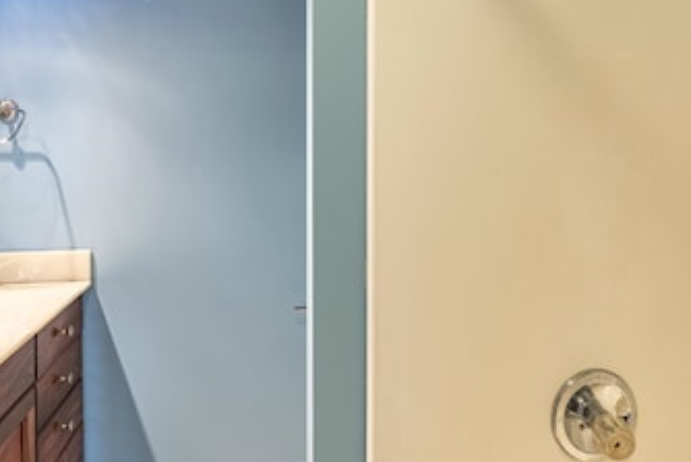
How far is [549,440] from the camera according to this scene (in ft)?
3.10

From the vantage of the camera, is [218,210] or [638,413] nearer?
[638,413]

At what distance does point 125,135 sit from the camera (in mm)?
1899

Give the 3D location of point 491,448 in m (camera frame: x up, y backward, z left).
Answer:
(-0.36, -0.94, -0.26)

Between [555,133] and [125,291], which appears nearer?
[555,133]

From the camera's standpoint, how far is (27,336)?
143 cm

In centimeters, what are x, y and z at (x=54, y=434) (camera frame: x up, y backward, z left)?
(-60, -178, 88)

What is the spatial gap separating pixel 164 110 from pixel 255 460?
136cm

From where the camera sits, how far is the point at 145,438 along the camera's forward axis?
2091mm

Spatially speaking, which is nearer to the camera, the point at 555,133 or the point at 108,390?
the point at 555,133

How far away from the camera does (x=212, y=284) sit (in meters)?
2.03

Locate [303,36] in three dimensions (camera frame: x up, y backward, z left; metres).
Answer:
(0.75, -1.90, 0.16)

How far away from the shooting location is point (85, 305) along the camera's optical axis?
199cm

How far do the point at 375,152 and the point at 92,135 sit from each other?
4.64 feet

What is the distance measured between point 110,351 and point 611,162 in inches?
71.7

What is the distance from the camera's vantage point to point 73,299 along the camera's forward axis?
1.78m

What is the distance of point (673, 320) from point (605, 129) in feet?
1.25

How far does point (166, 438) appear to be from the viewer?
2099mm

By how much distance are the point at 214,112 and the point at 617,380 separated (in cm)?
155

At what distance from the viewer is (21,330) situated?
1456 millimetres

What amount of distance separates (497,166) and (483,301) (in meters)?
0.23
